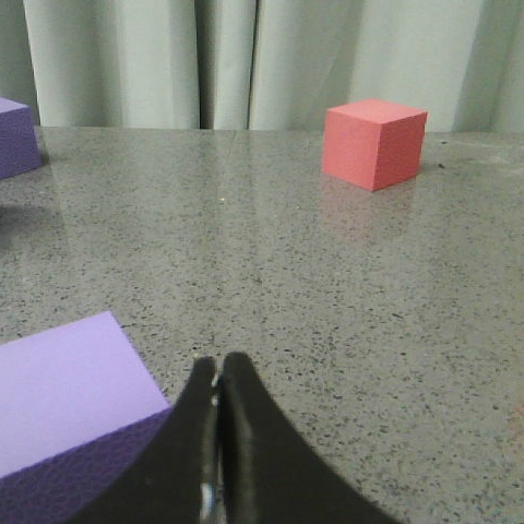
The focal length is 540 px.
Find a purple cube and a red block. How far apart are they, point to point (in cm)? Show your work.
Purple cube: pixel (1, 128), depth ~ 48.6 cm
Red block: pixel (372, 137), depth ~ 44.6 cm
Gap in the image plane ~ 32.3 cm
Depth gap = 48.6 - 44.6 = 4.0 cm
Distance = sqrt(gap in the image plane**2 + depth gap**2) = sqrt(32.3**2 + 4.0**2) = 32.5 cm
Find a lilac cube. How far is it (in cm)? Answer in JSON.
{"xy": [55, 408], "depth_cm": 16.9}
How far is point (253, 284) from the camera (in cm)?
33.7
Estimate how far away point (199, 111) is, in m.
0.64
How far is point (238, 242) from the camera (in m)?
0.39
